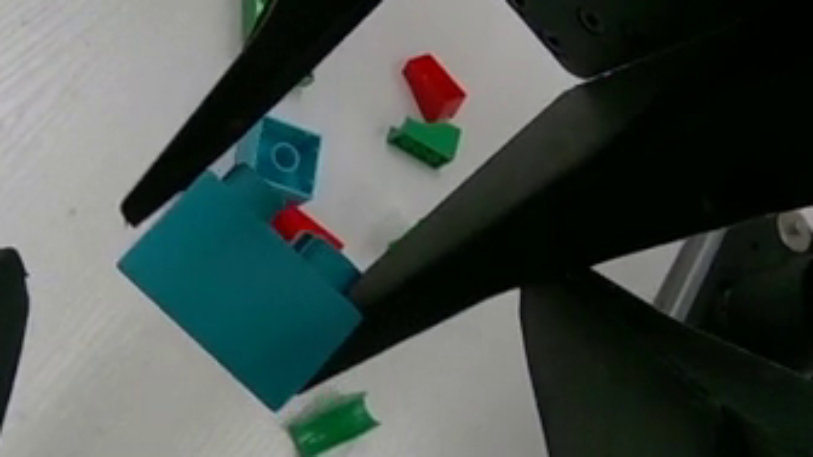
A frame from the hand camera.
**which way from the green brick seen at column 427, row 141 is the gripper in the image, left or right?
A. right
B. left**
B. left

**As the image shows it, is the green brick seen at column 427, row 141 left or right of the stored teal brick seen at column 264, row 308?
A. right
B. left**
A. right

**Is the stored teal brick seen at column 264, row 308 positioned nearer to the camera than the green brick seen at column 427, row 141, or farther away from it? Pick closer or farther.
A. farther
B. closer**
B. closer

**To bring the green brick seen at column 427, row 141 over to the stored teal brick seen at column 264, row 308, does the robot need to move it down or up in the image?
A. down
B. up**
A. down

